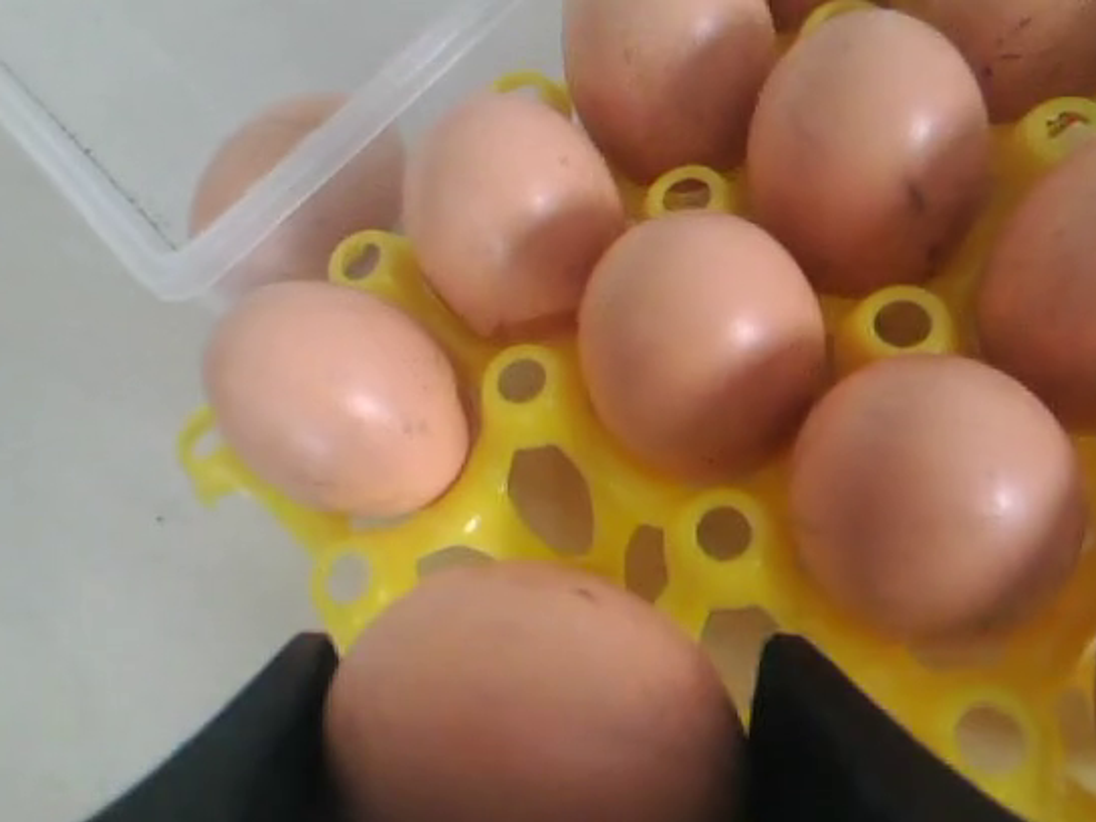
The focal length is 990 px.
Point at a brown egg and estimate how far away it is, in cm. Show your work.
Position in the image: (869, 129)
Edge pixels: (786, 57), (956, 246)
Apparent size = sqrt((956 - 786)**2 + (246 - 57)**2) = 254 px
Real size ~ 4.4 cm
Distance = focal length * real size / apparent size = 990 * 4.4 / 254 = 17.1 cm
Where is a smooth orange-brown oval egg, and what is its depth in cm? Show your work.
Position in the image: (514, 210)
Edge pixels: (455, 308), (560, 115)
Apparent size = sqrt((560 - 455)**2 + (308 - 115)**2) = 220 px
Real size ~ 4.0 cm
Distance = focal length * real size / apparent size = 990 * 4.0 / 220 = 18.0 cm
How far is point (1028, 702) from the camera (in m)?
0.147
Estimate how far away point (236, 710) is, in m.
0.096
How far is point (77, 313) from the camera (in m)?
0.278
